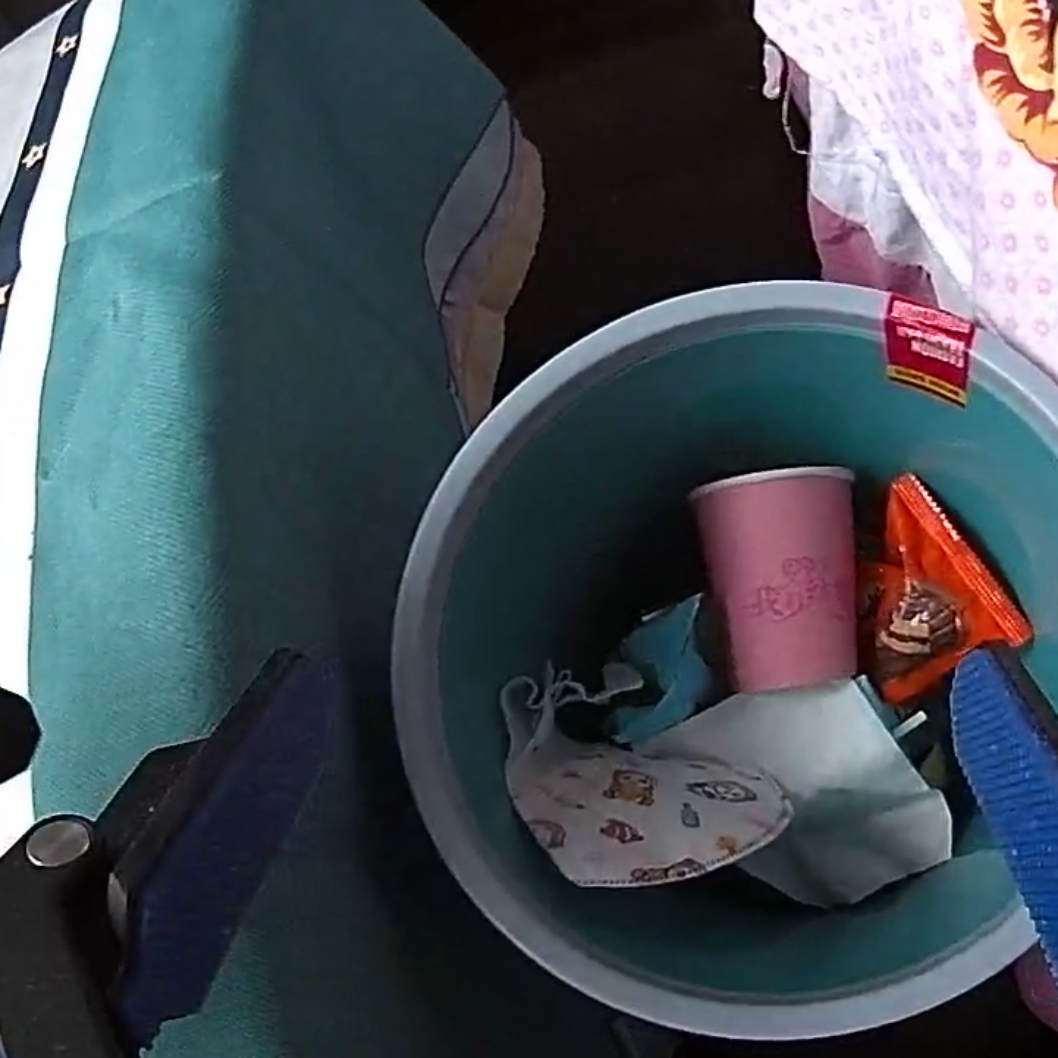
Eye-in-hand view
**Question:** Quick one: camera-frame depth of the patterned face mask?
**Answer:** 11.0 inches from the camera.

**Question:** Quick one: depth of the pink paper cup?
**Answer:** 13.6 inches from the camera.

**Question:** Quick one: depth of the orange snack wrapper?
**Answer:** 13.1 inches from the camera.

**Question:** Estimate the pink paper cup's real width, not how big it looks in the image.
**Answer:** About 2.3 inches, judging by the image.

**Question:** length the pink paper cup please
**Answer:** around 3.3 inches

